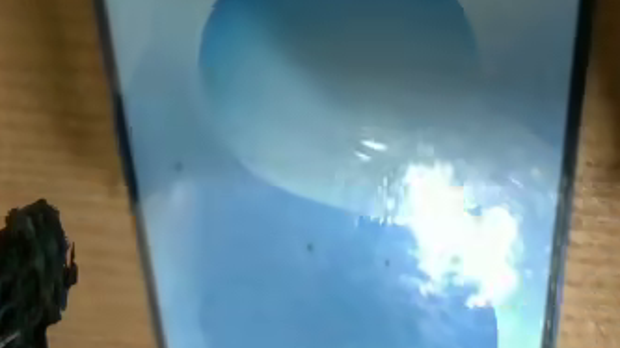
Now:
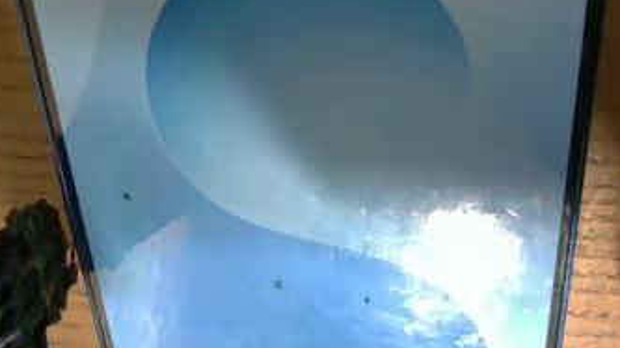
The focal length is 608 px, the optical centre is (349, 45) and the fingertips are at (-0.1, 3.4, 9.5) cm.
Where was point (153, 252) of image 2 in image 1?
[197, 216]
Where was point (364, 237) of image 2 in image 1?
[386, 205]
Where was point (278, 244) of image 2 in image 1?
[308, 210]
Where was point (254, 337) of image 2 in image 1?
[282, 296]
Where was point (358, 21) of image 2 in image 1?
[385, 14]
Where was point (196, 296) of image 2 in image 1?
[233, 257]
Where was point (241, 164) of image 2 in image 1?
[278, 138]
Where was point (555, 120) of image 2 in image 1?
[550, 109]
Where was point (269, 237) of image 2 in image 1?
[300, 204]
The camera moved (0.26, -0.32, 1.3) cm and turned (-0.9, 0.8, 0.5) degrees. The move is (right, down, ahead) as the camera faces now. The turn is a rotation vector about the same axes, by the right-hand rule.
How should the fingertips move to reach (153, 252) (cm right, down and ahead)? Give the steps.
Match in image 1: (197, 216)
Lens distortion: small
Corrected for the turn = (197, 216) rotated by (0.9, -0.8, -0.5) degrees = (190, 208)
Shift in y = 208 - 252 = -44 px
Pixels from centre = 208 - 45 = 163 px
Depth = (focal length * move down - pixels from centre * move ahead) / shift = (608 * (-0.32) - 163 * 1.3) / (-44) = (-194.56 - 211.9) / (-44) = -406.46 / (-44) = 9.2 cm
Right of the camera = (x - centre x) * depth / focal length = (153 - 349) * 9.2 / 608 = -3.0 cm
Down from the camera = (y - centre y) * depth / focal length = (252 - 45) * 9.2 / 608 = 3.1 cm
From the fingertips = (right, down, depth) - fingertips = (-3.0, 3.1, 9.2) - (-0.1, 3.4, 9.5) = (-2.9, -0.3, -0.3) cm
Between the fingers? maybe
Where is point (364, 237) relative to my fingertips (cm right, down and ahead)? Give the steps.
Match in image 1: (386, 205)
Lens distortion: small
Corrected for the turn = (386, 205) rotated by (0.9, -0.8, -0.5) degrees = (379, 194)
Shift in y = 194 - 237 = -43 px
Pixels from centre = 194 - 45 = 149 px
Depth = (focal length * move down - pixels from centre * move ahead) / shift = (608 * (-0.32) - 149 * 1.3) / (-43) = (-194.56 - 193.7) / (-43) = -388.26 / (-43) = 9.0 cm
Right of the camera = (x - centre x) * depth / focal length = (364 - 349) * 9.0 / 608 = 0.2 cm
Down from the camera = (y - centre y) * depth / focal length = (237 - 45) * 9.0 / 608 = 2.8 cm
From the fingertips = (right, down, depth) - fingertips = (0.2, 2.8, 9.0) - (-0.1, 3.4, 9.5) = (0.3, -0.6, -0.5) cm
Between the fingers? yes
